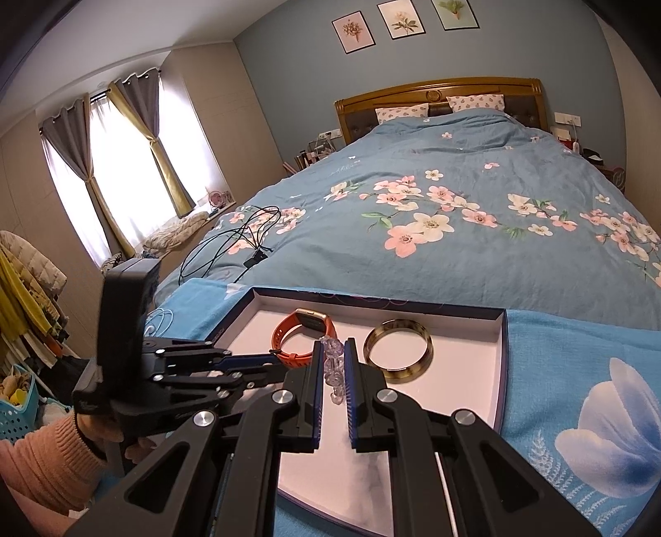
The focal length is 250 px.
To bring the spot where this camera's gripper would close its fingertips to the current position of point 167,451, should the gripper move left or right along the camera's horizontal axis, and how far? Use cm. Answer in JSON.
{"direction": "left", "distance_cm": 4.5}

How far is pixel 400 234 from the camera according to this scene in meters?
0.468

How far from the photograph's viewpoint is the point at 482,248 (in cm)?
38.4

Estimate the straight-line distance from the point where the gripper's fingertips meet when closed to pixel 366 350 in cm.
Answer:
10.2

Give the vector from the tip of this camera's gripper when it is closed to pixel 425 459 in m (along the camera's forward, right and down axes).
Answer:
(-0.082, 0.021, 0.005)

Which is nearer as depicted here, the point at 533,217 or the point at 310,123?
the point at 533,217

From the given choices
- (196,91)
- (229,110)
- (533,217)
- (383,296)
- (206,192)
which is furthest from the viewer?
(206,192)

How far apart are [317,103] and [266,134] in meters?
0.746

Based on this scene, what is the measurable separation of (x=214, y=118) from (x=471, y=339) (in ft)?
8.978

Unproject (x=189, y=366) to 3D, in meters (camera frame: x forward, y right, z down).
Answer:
(0.192, -0.126, 0.071)

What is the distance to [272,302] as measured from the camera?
0.324m

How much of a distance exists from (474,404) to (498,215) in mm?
504

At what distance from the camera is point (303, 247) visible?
0.549 metres

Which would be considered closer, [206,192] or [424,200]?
[424,200]

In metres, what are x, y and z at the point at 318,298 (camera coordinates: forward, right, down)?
(0.279, -0.015, 0.014)

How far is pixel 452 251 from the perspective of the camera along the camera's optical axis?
401mm

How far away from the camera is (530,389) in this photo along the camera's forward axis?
13.9 centimetres

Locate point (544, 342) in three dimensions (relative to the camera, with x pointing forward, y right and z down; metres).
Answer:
(0.158, 0.184, 0.049)

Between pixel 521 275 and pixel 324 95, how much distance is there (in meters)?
2.449

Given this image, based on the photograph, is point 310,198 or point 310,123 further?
point 310,123

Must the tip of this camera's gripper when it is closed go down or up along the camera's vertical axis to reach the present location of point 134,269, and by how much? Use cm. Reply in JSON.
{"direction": "up", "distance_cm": 4.6}

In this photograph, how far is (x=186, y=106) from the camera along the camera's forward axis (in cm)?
170.2

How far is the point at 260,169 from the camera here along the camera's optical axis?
2.492 metres

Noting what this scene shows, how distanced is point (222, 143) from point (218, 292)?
2.347 metres

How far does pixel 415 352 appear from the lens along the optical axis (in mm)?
211

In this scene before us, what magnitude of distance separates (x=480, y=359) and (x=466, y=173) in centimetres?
76.2

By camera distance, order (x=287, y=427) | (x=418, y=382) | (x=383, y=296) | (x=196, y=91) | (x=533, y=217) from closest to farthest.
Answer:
(x=287, y=427)
(x=418, y=382)
(x=383, y=296)
(x=533, y=217)
(x=196, y=91)
